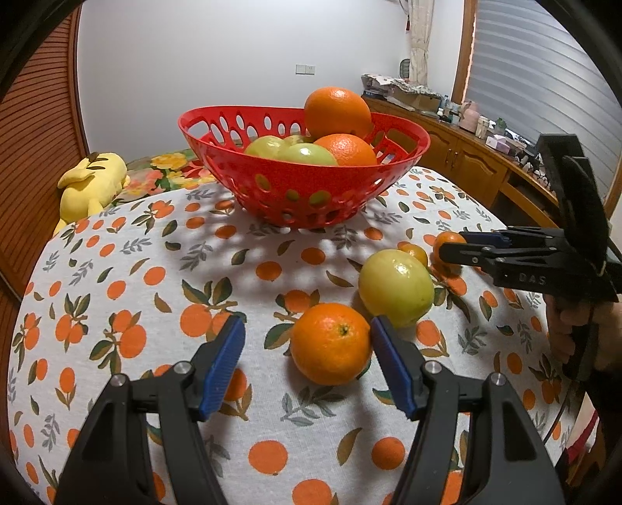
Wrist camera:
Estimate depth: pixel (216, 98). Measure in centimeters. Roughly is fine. 149
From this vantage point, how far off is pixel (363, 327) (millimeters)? 114
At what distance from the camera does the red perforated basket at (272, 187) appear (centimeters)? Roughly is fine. 15
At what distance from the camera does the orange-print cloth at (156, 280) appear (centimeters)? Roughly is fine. 17
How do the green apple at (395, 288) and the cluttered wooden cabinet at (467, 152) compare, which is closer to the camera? green apple
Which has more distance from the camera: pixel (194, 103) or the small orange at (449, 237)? pixel (194, 103)
